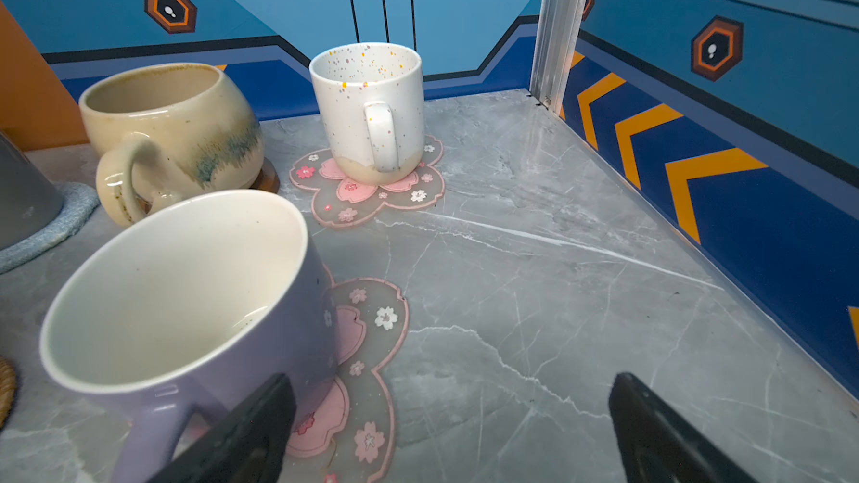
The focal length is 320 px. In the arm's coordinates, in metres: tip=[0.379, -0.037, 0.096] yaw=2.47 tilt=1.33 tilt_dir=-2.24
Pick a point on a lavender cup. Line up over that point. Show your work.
Lavender cup: at (175, 304)
Going straight down, the gripper lands at: (454, 476)
Offset right in the image: about -0.141 m
Offset up in the image: about 0.054 m
Image right, in the arm's axes = (cos(yaw), sin(yaw)) = (cos(2.47), sin(2.47)) = (-0.783, 0.622)
Image up, in the arm's axes = (-sin(yaw), cos(yaw)) = (-0.622, -0.783)
Move = offset right * image right + offset up * image up = -0.141 * (-0.783, 0.622) + 0.054 * (-0.622, -0.783) = (0.077, -0.130) m
Goal = tip + move = (0.379, -0.037) + (0.077, -0.130) = (0.456, -0.167) m
Length of the move = sqrt(0.077^2 + (-0.130)^2) = 0.151 m
Lined up already (within 0.02 m)? 0.151 >= 0.02, so no
